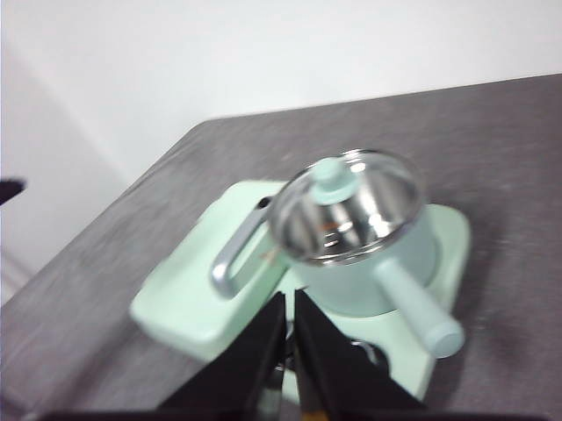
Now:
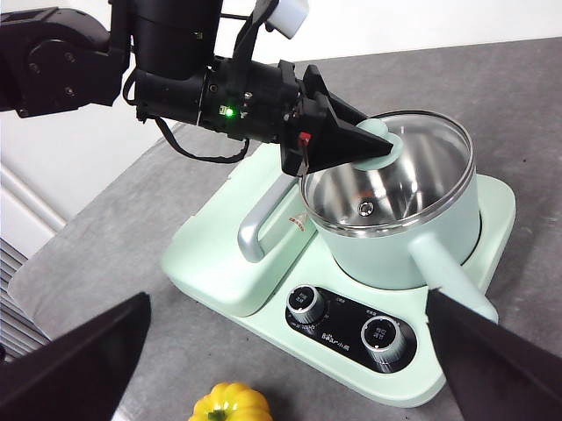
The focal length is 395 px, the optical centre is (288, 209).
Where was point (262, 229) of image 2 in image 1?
[235, 267]
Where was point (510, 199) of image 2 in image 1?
[464, 225]
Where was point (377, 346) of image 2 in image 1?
hidden
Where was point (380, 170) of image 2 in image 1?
[340, 204]
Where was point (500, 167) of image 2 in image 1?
[453, 197]
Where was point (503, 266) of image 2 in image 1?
[463, 287]
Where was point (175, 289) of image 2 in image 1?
[145, 338]
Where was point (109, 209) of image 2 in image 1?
[75, 261]
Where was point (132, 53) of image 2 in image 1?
moved
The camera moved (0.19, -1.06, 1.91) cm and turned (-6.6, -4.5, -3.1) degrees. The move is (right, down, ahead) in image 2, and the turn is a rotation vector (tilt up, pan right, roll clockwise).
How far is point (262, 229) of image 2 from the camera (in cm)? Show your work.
In image 1: (235, 267)
Lens distortion: small
Without the rotation = (235, 267) rotated by (6.6, 4.5, 3.1) degrees = (265, 219)
Parallax in y = 219 − 229 = -10 px
Pixels from centre = 219 − 209 = 10 px
Depth = (focal length × move down − pixels from centre × move ahead) / parallax = (395 × (-1.06) − 10 × 1.91) / (-10) = (-418.7 − 19.1) / (-10) = -437.8 / (-10) = 43.8 cm
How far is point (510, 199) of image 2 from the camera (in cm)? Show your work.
In image 1: (464, 225)
Lens distortion: small
Without the rotation = (464, 225) rotated by (6.6, 4.5, 3.1) degrees = (503, 190)
Parallax in y = 190 − 199 = -9 px, too small to triangulate
Estimated depth ≈ 38.8 cm
